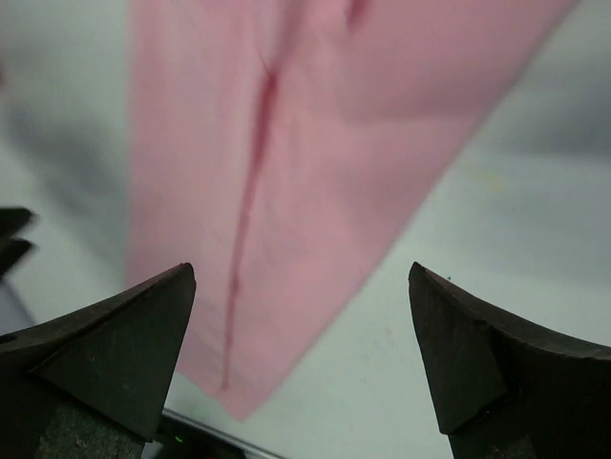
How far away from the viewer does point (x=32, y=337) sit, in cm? The depth is 7.7cm.
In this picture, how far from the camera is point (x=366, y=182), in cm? Its depth is about 21.9cm.
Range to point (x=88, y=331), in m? 0.082m.
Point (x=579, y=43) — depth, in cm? It's about 14.8cm away.
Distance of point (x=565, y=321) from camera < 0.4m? Yes.
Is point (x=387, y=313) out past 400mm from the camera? No.
